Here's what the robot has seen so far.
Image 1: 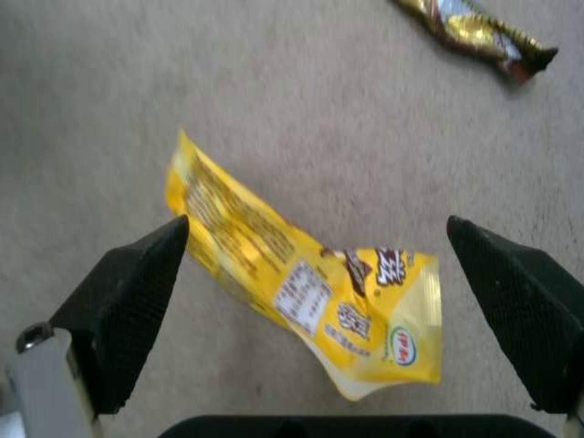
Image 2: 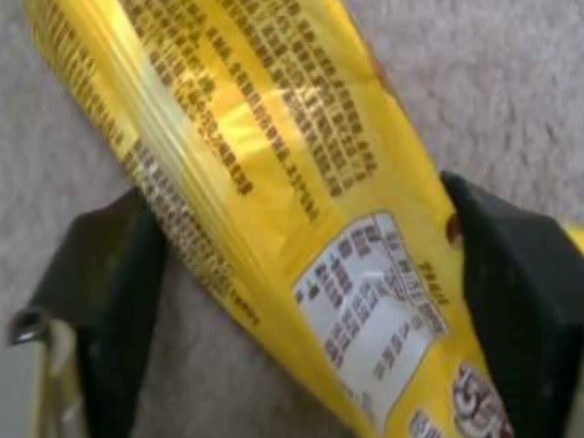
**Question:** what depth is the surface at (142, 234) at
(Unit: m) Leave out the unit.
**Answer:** 0.109

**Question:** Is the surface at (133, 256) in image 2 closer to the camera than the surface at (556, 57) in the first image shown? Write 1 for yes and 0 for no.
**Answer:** 1

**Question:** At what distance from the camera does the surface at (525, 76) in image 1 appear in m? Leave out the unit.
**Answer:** 0.250

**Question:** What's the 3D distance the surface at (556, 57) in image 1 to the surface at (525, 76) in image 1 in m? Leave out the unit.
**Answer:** 0.040

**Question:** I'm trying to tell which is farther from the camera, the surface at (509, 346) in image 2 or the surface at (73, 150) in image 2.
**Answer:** surface at (73, 150) in image 2

